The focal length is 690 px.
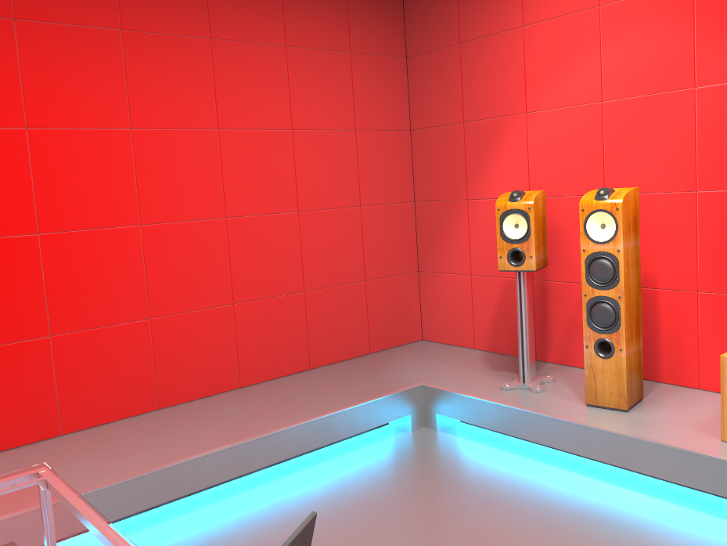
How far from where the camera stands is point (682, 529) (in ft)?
8.70

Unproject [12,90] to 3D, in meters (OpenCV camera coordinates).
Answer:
(-1.63, -0.85, 3.24)

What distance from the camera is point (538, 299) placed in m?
4.20

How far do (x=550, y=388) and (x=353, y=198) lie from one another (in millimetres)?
1767

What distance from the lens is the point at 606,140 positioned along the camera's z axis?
3716 mm

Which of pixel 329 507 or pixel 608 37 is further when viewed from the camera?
pixel 608 37

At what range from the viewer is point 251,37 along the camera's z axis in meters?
4.02

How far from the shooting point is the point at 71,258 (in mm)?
3450

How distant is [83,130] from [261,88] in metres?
1.08

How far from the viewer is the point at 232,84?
396cm

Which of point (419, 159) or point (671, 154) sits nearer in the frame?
point (671, 154)

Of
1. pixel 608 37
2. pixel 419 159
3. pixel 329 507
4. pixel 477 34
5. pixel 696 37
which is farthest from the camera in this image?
pixel 419 159

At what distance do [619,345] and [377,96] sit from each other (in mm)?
2356

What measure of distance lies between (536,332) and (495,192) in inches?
35.7

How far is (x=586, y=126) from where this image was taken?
149 inches

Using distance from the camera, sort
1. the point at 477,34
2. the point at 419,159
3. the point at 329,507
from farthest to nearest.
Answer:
the point at 419,159 > the point at 477,34 > the point at 329,507

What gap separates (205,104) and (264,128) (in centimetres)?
39

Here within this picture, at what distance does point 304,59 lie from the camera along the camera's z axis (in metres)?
4.26

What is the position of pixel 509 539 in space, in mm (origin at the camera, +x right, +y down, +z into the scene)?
(559, 1020, 2670)

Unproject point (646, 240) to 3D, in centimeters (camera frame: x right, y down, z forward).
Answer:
(148, -17, 362)

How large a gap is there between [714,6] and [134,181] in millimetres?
2968

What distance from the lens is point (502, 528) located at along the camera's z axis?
276cm

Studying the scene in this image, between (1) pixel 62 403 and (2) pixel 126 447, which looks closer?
(2) pixel 126 447
